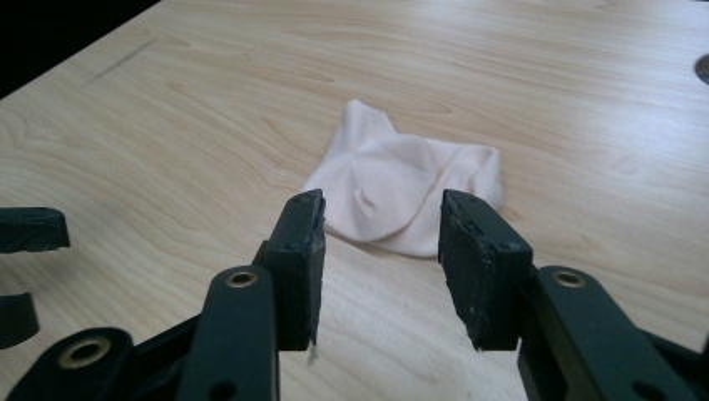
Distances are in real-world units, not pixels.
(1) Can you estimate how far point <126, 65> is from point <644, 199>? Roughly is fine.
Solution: The distance is about 43 cm.
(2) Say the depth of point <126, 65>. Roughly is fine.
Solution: About 36 cm from the camera.
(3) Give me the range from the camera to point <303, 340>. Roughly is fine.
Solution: Close to 8 cm.
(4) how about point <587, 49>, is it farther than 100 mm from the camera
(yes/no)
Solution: yes
